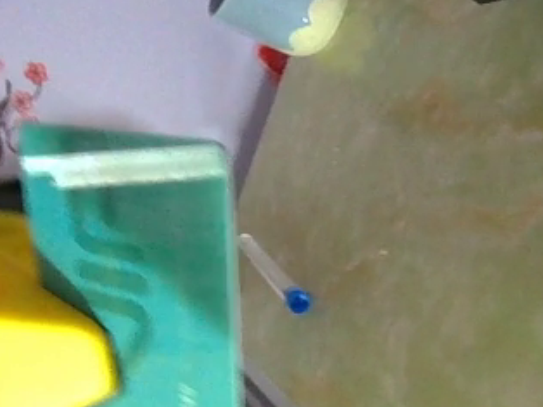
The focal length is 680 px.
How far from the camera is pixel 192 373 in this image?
126 millimetres

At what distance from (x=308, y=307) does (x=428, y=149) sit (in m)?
0.142

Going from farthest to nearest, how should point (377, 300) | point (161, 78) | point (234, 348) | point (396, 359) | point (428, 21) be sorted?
point (161, 78), point (428, 21), point (377, 300), point (396, 359), point (234, 348)

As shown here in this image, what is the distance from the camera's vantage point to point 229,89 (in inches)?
30.57

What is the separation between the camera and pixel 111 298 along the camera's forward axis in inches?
5.27

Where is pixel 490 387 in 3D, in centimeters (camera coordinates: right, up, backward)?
(9.5, -8.0, -27.9)

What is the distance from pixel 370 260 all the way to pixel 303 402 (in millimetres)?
103

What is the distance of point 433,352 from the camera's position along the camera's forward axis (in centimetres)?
32.3

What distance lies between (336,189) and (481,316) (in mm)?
203

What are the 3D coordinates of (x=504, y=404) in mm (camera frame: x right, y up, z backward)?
(98, -84, -268)

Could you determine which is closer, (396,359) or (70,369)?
(70,369)

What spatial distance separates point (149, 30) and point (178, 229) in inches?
25.90

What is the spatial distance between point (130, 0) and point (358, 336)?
0.483 metres

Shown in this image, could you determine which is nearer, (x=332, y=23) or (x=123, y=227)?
(x=123, y=227)

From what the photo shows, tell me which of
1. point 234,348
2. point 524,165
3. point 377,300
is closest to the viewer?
point 234,348

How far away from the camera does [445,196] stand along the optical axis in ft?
1.180

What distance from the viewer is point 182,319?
12.4 cm

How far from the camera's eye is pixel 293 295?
0.467 m

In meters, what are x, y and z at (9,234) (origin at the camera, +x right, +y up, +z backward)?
(-0.062, -0.008, -0.170)

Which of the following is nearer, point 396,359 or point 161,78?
point 396,359

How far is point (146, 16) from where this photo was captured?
0.741 metres

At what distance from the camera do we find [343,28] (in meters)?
0.578

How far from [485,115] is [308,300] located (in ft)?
0.596
